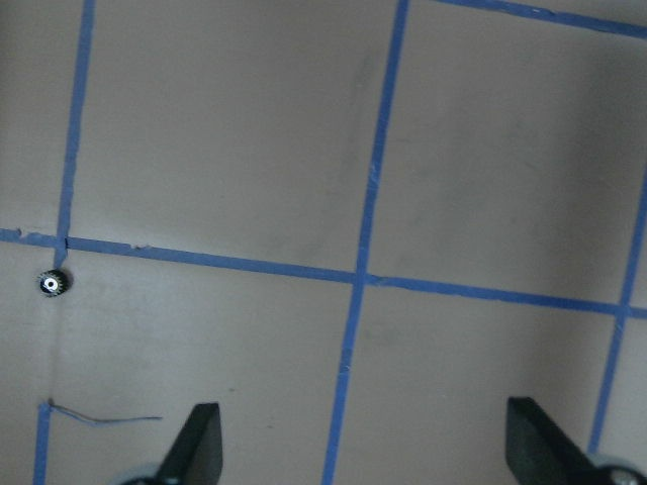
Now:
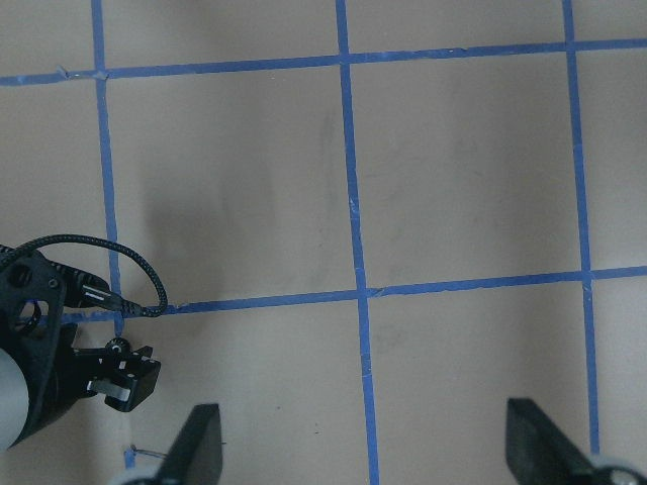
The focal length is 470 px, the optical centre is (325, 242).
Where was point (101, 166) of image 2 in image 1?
[72, 52]
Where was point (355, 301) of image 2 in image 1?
[349, 286]
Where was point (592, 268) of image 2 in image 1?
[631, 304]
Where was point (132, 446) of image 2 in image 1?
[50, 400]
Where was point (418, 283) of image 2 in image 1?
[428, 280]
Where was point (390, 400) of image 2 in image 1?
[365, 407]
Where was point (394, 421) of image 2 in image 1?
[364, 432]
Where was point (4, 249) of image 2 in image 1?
moved
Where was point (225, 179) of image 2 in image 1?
[225, 104]
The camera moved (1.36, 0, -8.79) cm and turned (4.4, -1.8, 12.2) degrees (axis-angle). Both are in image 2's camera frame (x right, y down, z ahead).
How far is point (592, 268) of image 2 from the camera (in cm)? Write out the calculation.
Match in image 1: (631, 304)
Lens distortion: small
Without the rotation = (631, 304) rotated by (-4.4, 1.8, -12.2) degrees = (665, 273)
Disparity in x = 665 - 592 = 73 px
Pixels from centre = 665 - 325 = 340 px
Depth = (focal length * move right - pixels from centre * move ahead) / disparity = (470 * 1.36 - 340 * (-8.79)) / 73 = (639.2 - (-2988.6)) / 73 = 3627.8 / 73 = 49.7 cm
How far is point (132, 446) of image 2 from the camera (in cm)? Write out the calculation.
Match in image 1: (50, 400)
Lens distortion: small
Without the rotation = (50, 400) rotated by (-4.4, 1.8, -12.2) degrees = (104, 493)
Disparity in y = 493 - 446 = 47 px
Pixels from centre = 493 - 242 = 251 px
Depth = (focal length * move down - pixels from centre * move ahead) / disparity = (470 * 0 - 251 * (-8.79)) / 47 = (0 - (-2206.29)) / 47 = 2206.29 / 47 = 46.9 cm
